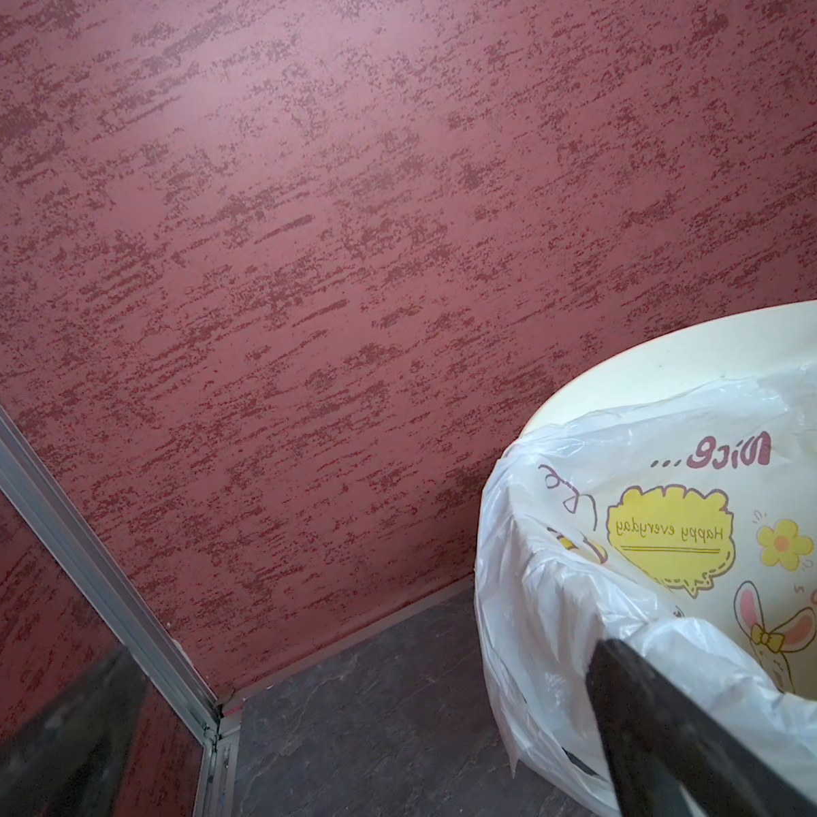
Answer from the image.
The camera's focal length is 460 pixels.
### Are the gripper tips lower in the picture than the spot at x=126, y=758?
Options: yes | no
no

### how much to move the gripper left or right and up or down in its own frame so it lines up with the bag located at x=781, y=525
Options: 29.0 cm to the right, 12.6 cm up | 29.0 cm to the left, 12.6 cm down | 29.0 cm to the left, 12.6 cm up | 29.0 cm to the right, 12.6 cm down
29.0 cm to the right, 12.6 cm down

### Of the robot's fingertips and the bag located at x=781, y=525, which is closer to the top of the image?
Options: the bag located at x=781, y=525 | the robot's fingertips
the bag located at x=781, y=525

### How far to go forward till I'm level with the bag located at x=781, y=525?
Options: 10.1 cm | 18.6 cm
18.6 cm

